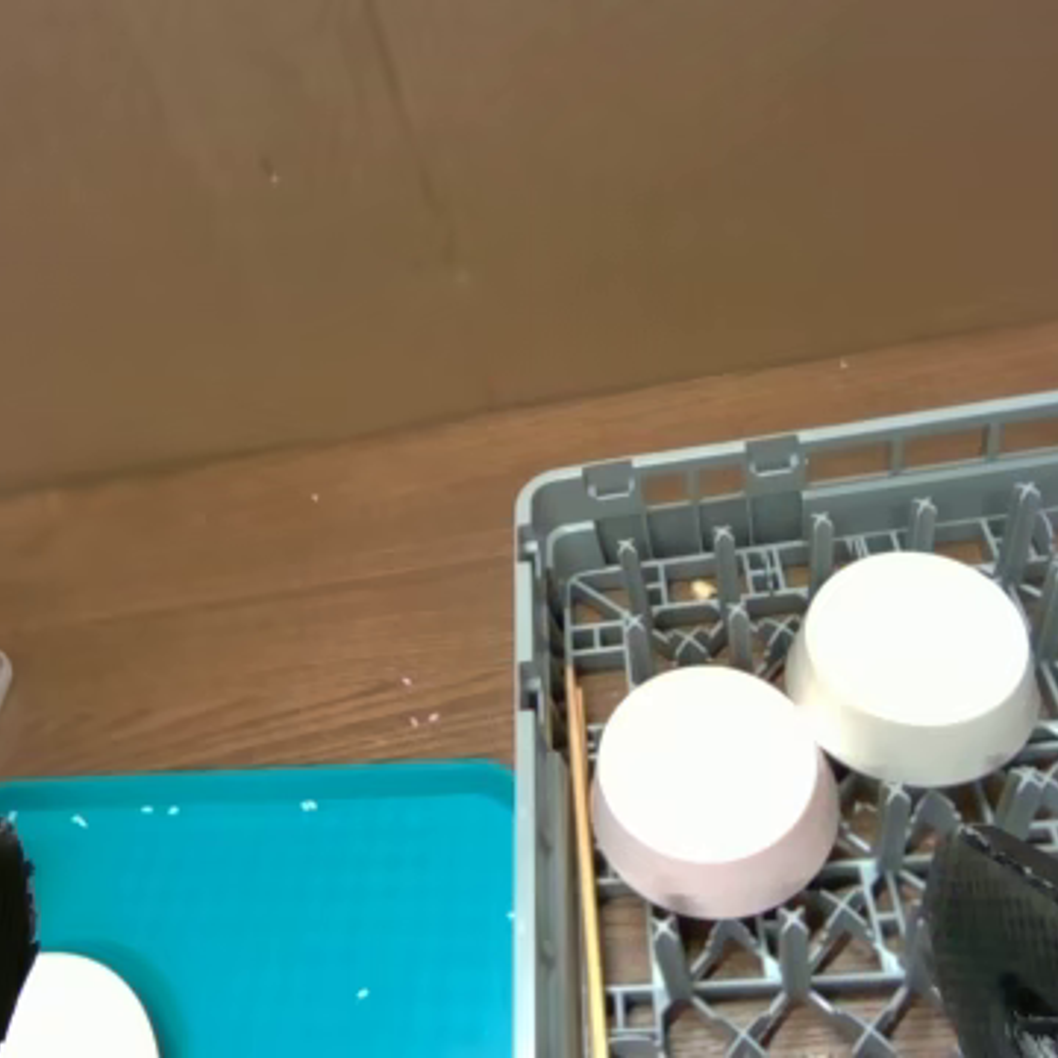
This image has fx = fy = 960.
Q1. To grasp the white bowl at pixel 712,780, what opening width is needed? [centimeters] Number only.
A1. 10.7

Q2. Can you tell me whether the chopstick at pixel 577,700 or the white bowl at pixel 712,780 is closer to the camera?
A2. white bowl

